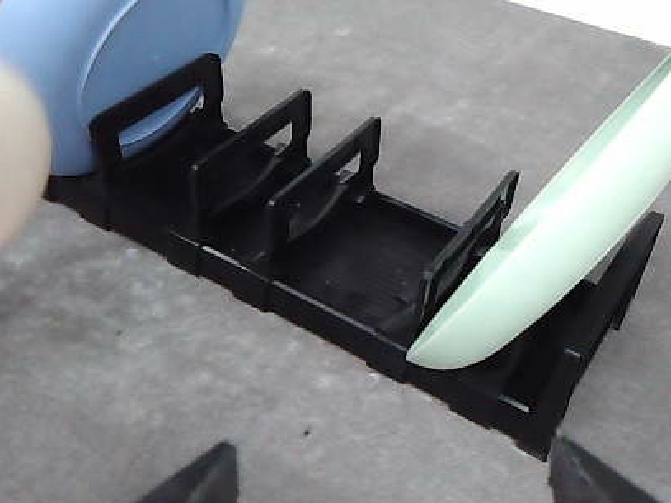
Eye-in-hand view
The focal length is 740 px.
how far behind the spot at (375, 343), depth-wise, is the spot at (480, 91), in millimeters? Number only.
228

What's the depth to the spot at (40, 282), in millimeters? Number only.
446

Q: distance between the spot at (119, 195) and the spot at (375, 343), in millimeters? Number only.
191

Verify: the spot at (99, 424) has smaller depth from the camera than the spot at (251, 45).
yes

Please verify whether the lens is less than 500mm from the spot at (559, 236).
yes

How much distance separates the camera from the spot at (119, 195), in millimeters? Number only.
471

